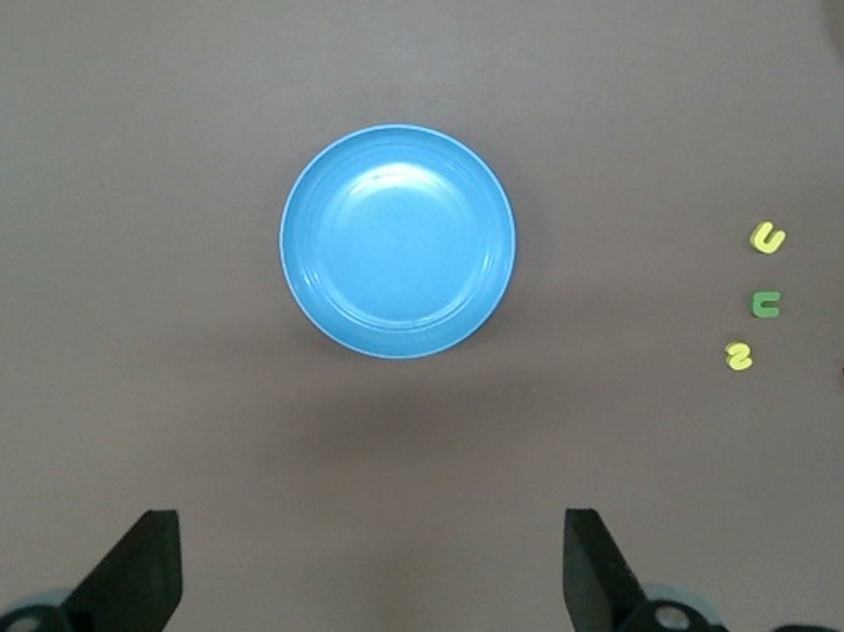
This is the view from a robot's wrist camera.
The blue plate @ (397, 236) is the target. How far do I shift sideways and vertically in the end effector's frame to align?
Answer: Left 0.2in, up 2.5in
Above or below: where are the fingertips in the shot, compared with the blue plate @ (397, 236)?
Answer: Below
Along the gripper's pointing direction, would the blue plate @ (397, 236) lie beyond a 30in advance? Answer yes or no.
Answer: No
